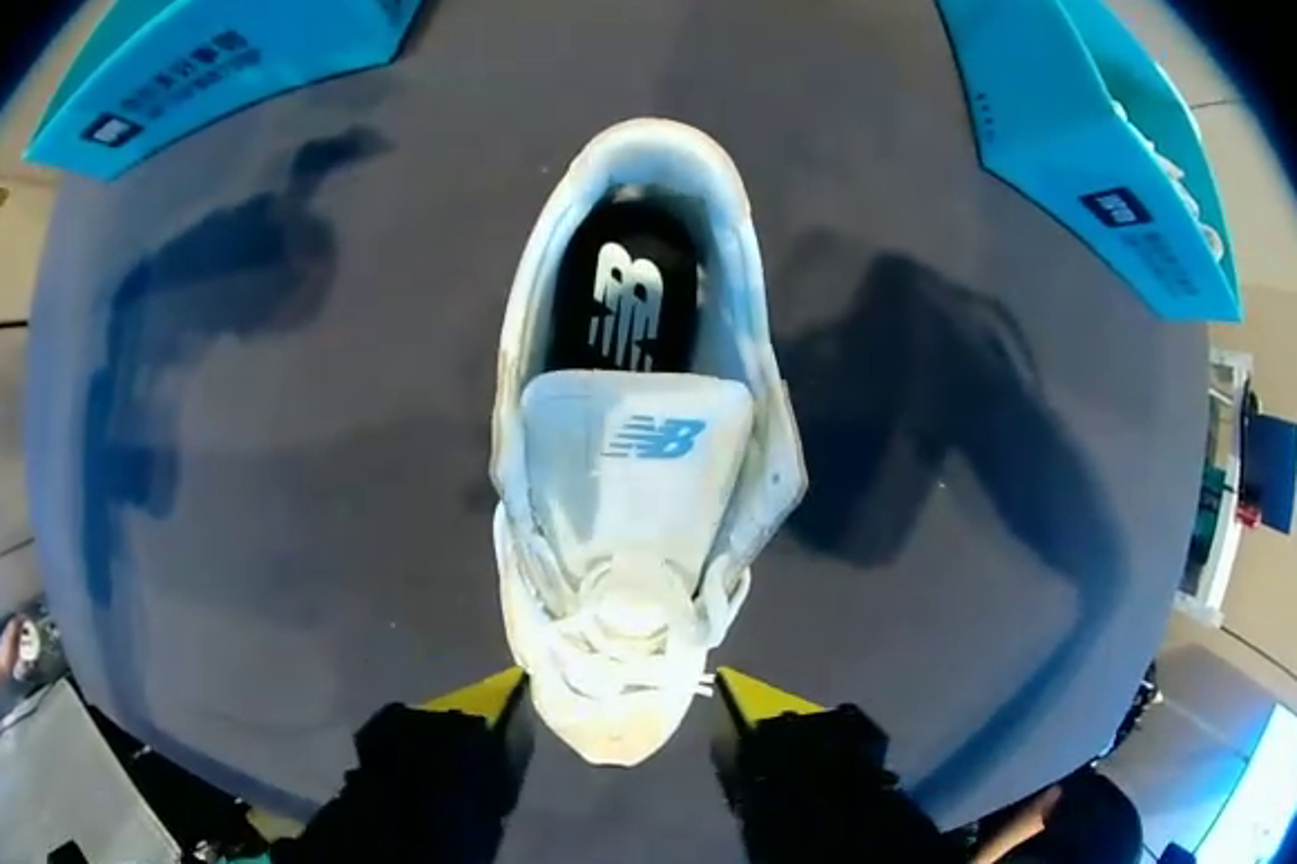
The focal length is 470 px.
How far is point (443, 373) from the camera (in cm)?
22.5
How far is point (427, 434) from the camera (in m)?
0.232
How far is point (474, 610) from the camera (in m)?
0.256
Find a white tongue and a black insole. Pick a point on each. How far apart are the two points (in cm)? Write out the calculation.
White tongue: pixel (632, 454), depth ≈ 12.9 cm
Black insole: pixel (623, 309), depth ≈ 18.3 cm
Difference across the image ≈ 6.6 cm
Depth difference = 18.3 - 12.9 = 5.4 cm
Straight-line distance = √(difference across the image² + depth difference²) = √(6.6² + 5.4²) = 8.5 cm
